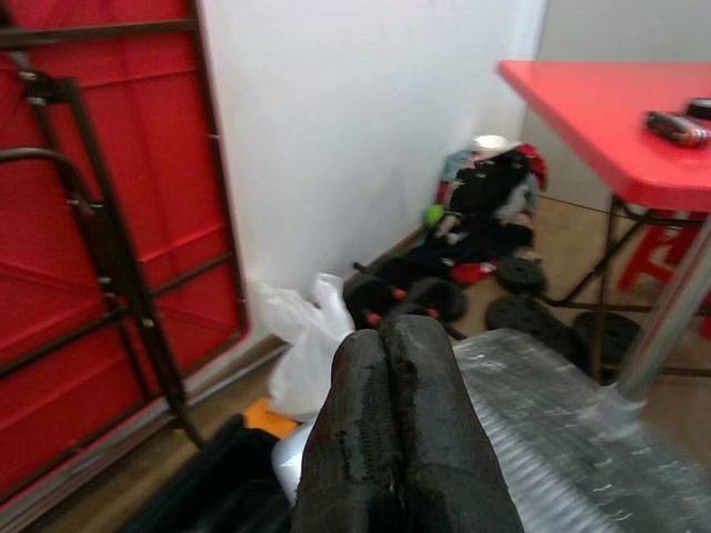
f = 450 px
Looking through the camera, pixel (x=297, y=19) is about 93.8 centimeters away.
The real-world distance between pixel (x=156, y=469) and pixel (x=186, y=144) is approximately 67.4 centimeters.
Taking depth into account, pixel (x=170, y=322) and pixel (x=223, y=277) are 13.6 centimeters apart.
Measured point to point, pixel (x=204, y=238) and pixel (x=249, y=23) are 41.4 centimeters apart.
